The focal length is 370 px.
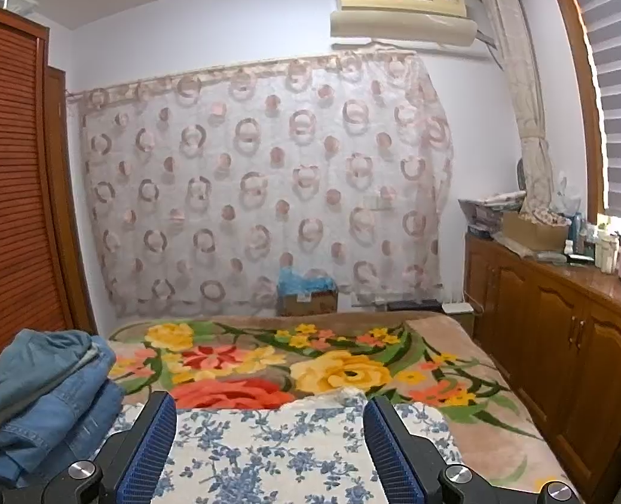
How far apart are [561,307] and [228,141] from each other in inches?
75.48

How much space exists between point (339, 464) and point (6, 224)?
48.74 inches

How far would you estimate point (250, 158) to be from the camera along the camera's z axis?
2.105m

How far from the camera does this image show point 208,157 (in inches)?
82.25

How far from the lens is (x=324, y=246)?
220.4 cm

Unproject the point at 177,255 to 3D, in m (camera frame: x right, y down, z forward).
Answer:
(-0.817, 0.012, 2.180)

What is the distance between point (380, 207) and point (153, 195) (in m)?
1.372

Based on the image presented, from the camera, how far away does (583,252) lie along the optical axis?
1398mm

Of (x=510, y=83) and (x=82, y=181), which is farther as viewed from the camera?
(x=82, y=181)

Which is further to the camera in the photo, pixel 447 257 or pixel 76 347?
pixel 447 257

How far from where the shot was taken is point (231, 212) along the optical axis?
2152 millimetres

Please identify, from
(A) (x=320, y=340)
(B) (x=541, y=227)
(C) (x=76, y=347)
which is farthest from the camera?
(B) (x=541, y=227)

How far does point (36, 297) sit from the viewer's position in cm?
106.1

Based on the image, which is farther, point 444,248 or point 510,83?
point 444,248

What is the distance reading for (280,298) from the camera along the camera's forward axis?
82.54 inches

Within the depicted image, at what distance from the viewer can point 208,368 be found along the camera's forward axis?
3.847ft

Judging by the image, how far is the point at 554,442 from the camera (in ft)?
3.796

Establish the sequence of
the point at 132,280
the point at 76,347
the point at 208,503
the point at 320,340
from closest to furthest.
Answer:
the point at 208,503 → the point at 76,347 → the point at 320,340 → the point at 132,280

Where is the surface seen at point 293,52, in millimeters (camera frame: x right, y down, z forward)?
(-68, -1206, 1987)

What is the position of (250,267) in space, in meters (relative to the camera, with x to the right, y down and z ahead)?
(-0.365, 0.090, 2.212)

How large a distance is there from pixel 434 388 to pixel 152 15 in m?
2.586

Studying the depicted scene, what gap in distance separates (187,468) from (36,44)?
63.49 inches

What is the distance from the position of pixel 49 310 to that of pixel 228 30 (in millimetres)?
1870
